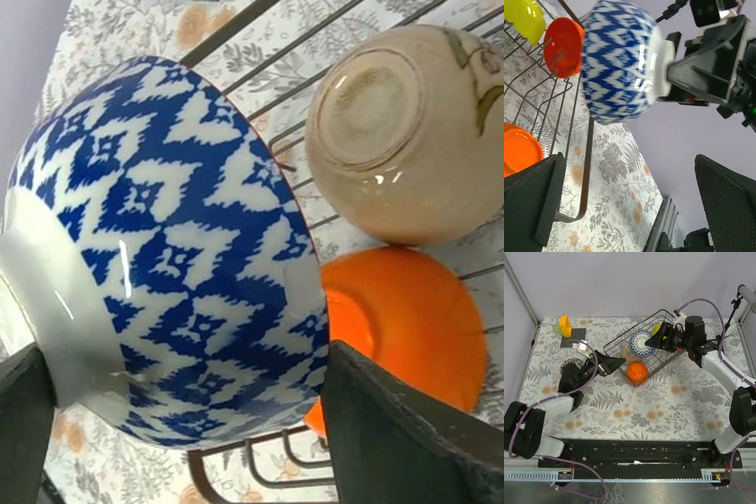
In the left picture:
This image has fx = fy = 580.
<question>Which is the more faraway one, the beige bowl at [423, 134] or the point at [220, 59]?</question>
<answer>The point at [220, 59] is deeper.</answer>
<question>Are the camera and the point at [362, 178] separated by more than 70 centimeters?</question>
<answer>no</answer>
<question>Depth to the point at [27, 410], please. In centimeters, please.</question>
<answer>Roughly 10.2 centimeters from the viewpoint.</answer>
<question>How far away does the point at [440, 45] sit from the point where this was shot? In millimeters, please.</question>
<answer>That's 280 millimeters.</answer>
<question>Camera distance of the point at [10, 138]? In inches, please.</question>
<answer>About 29.2 inches from the camera.</answer>
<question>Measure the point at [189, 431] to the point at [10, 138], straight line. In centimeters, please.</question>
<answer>Estimated: 70.5 centimeters.</answer>
